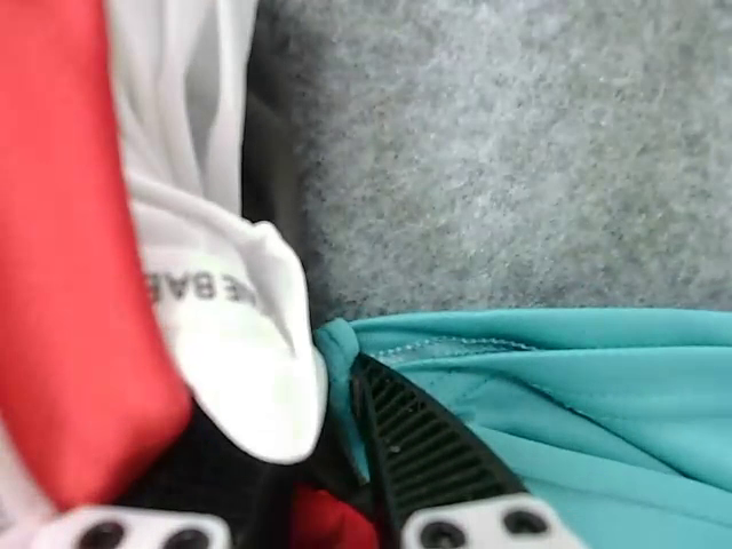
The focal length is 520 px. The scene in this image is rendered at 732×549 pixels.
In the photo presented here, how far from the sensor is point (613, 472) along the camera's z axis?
0.392 ft

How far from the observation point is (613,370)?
117mm

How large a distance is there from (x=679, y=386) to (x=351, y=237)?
82 millimetres

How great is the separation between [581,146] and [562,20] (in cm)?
2.8

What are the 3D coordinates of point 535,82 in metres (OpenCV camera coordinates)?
(0.040, -0.041, 0.116)

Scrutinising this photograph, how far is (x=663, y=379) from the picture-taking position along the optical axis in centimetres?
11.8

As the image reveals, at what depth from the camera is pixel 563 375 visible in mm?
118

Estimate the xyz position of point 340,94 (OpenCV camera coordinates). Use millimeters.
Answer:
(-3, -39, 116)

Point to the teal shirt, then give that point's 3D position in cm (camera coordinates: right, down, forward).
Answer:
[572,379], at (4.9, 2.5, 11.8)

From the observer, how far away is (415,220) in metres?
0.12

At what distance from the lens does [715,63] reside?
4.56 inches

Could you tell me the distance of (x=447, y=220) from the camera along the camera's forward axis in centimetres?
12.1

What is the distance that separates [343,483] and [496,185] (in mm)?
78

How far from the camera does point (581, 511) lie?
0.12m

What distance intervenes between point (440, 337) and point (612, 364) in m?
0.04
